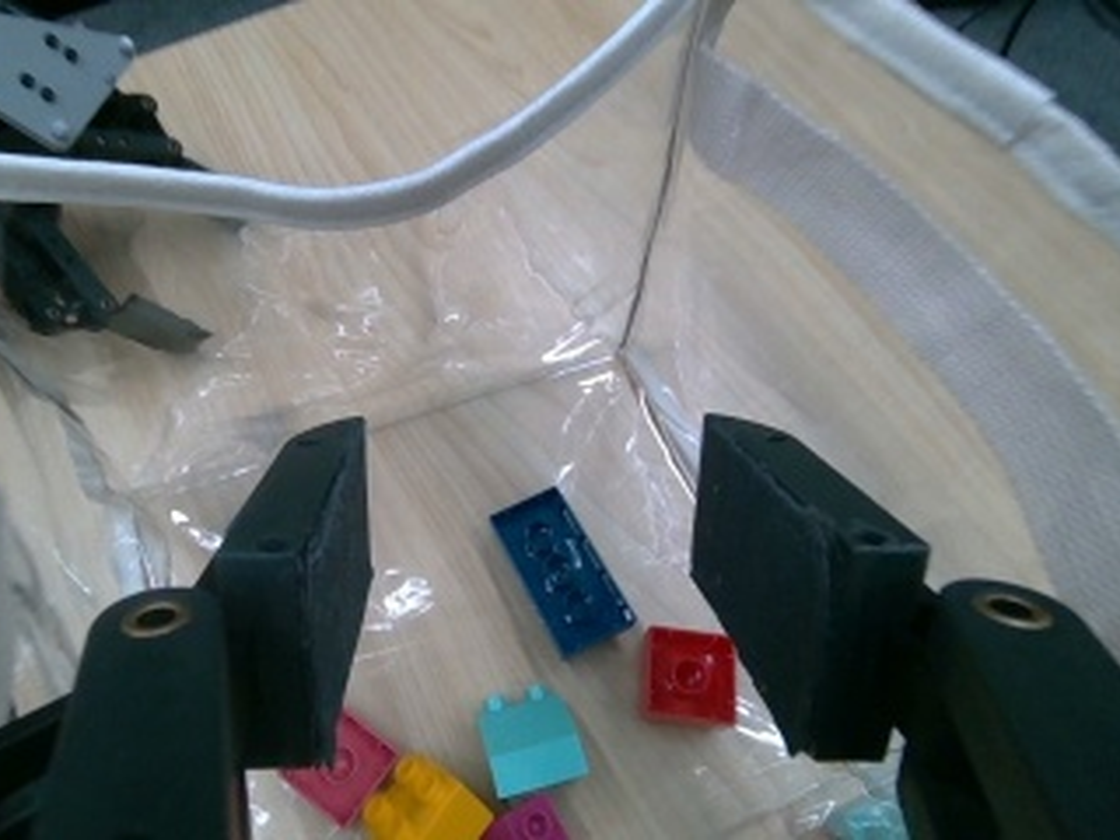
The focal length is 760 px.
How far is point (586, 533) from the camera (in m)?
0.303
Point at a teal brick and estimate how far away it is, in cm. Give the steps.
Pixel: (533, 740)
Opposite edges: (484, 752), (575, 727)
Size in pixels = √((575 − 484)² + (752 − 727)²) = 94 px
Physical size ≈ 3.2 cm
Depth = focal length × physical size / size in pixels = 760 × 3.2 / 94 = 25.9 cm
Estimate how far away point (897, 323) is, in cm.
19.7
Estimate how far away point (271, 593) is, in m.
0.072
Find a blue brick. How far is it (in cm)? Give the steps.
Pixel: (565, 572)
Opposite edges: (525, 498), (600, 641)
Size in pixels = √((600 − 525)² + (641 − 498)²) = 161 px
Physical size ≈ 6.3 cm
Depth = focal length × physical size / size in pixels = 760 × 6.3 / 161 = 29.7 cm
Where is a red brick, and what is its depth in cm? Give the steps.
Pixel: (687, 673)
Opposite edges: (687, 723), (694, 633)
Size in pixels = √((694 − 687)² + (723 − 633)²) = 90 px
Physical size ≈ 3.2 cm
Depth = focal length × physical size / size in pixels = 760 × 3.2 / 90 = 27.0 cm
